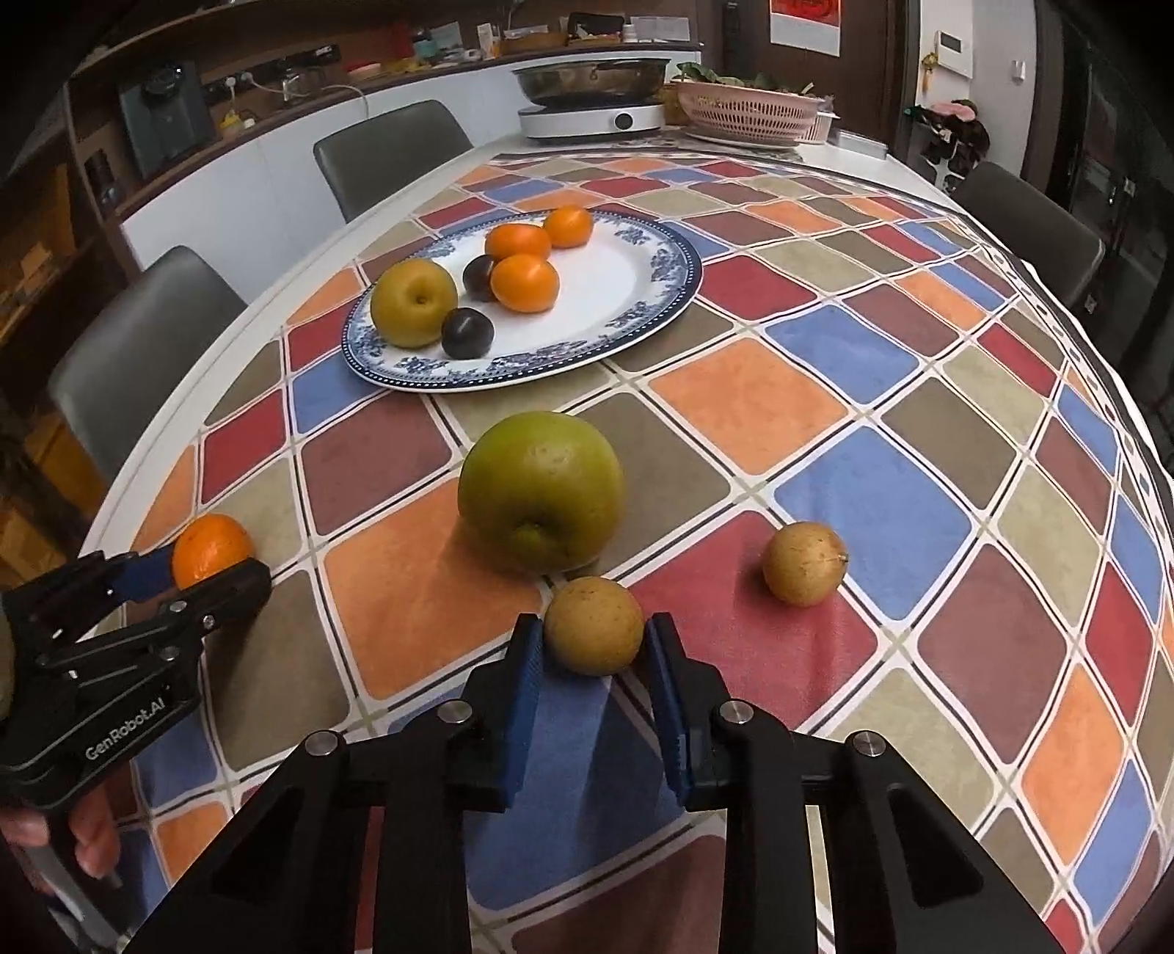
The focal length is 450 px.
If you average the pixel positions of the small brown round fruit @ <805, 558> and the orange @ <523, 282>, is the result to the left or right of the small brown round fruit @ <805, 558>?
left
If a spotlight crossed the photo starting at the left edge, would it light the small brown round fruit @ <805, 558> after or before lighting the centre?
after
